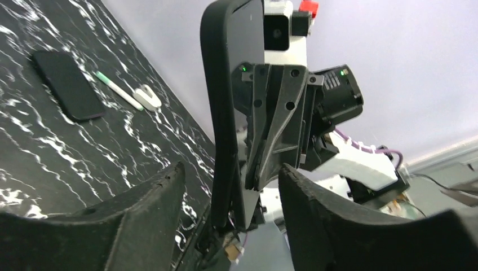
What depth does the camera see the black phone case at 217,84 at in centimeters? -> 11.0
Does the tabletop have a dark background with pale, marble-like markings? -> Yes, it does
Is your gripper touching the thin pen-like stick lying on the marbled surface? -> No, not touching it
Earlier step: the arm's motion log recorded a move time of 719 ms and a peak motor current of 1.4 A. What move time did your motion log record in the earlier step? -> The recorded move time was 719 ms.
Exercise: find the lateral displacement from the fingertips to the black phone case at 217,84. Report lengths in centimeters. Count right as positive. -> -0.5
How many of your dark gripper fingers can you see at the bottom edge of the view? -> There are two gripper fingers at the bottom edge.
